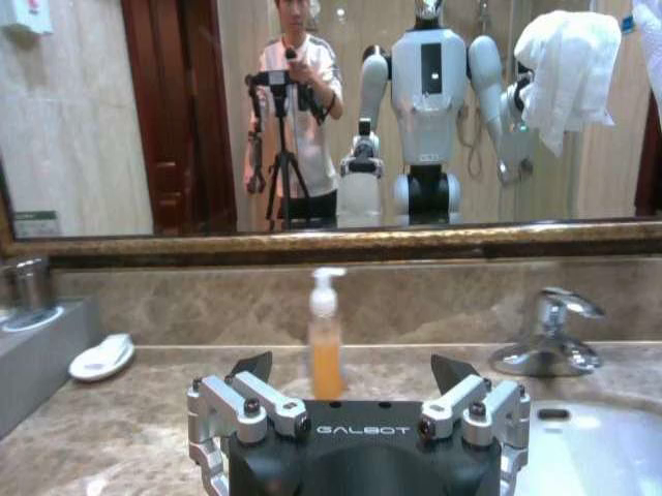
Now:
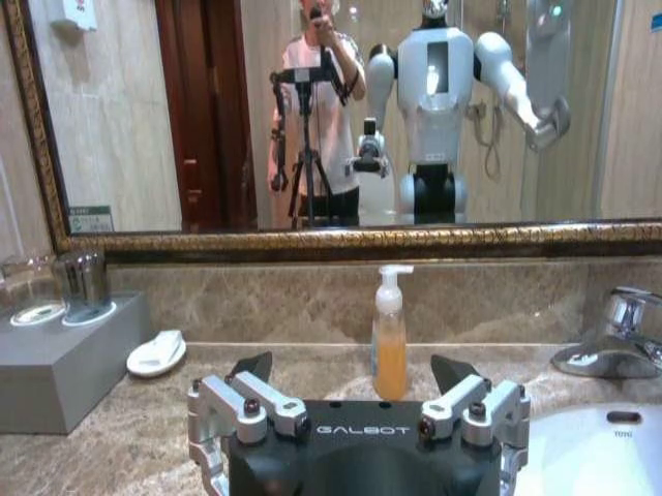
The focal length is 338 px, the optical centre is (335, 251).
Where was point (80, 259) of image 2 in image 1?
[21, 265]
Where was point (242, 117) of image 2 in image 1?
[221, 119]
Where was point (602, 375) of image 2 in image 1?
[533, 374]
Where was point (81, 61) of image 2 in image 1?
[36, 65]
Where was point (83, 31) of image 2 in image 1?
[37, 35]
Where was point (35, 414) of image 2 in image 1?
out of view
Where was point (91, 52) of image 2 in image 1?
[48, 55]
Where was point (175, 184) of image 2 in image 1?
[145, 187]
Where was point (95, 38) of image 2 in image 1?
[52, 42]
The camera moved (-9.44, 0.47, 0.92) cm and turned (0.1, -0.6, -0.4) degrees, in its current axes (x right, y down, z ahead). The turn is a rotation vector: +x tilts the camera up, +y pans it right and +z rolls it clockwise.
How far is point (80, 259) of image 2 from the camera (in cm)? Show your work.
Match in image 1: (21, 265)
Lens distortion: small
Without the rotation = (21, 265) rotated by (-0.1, 0.6, 0.4) degrees = (27, 263)
Parallax in x = 27 − 80 = -53 px
Pixels from centre = 27 − 335 = -308 px
Depth = (focal length × move right − pixels from centre × move ahead) / parallax = (338 × (-9.44) − (-308) × 0.92) / (-53) = (-3190.72 − (-283.36)) / (-53) = -2907.36 / (-53) = 54.9 cm
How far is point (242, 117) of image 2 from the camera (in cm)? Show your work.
Match in image 1: (221, 119)
Lens distortion: small, but non-square pixels can throw off triangulation
Depth ≈ 185.0 cm
